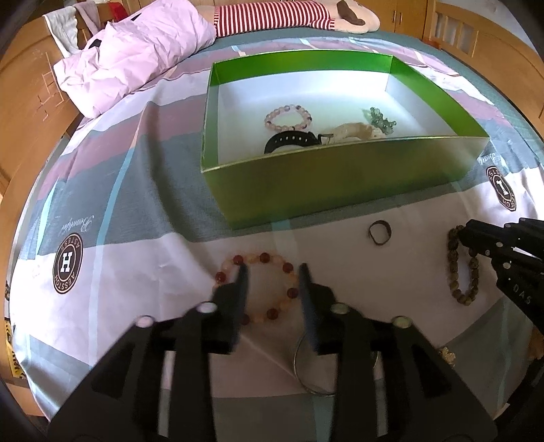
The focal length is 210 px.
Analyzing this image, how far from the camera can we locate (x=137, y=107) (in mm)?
329

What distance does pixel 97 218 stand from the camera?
0.191 meters

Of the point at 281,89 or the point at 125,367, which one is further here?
the point at 281,89

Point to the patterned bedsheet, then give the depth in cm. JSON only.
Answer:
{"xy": [142, 210], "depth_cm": 18.9}

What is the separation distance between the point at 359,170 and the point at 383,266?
7.6 cm

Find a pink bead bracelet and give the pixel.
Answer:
[288, 117]

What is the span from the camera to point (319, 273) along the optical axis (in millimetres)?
145

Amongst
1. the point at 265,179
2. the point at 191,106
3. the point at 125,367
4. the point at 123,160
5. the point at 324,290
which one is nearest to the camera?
the point at 125,367

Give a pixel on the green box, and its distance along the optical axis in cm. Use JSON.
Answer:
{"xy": [340, 183], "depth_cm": 14.0}

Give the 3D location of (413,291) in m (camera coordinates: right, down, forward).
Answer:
(0.110, 0.058, 0.128)

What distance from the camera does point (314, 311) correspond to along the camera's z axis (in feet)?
0.257

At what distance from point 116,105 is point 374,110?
54.9 cm

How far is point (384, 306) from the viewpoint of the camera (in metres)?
0.127

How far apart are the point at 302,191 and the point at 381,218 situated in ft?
0.258

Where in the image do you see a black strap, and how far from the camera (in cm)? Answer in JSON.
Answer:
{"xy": [289, 140], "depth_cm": 20.0}

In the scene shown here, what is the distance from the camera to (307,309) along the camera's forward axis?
0.280 feet

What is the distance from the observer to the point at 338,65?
0.233 meters

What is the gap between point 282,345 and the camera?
0.398 feet

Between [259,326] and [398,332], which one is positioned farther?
[259,326]

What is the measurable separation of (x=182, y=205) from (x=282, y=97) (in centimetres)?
20.4

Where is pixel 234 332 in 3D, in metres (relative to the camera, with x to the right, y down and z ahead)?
(-0.014, 0.044, 0.070)
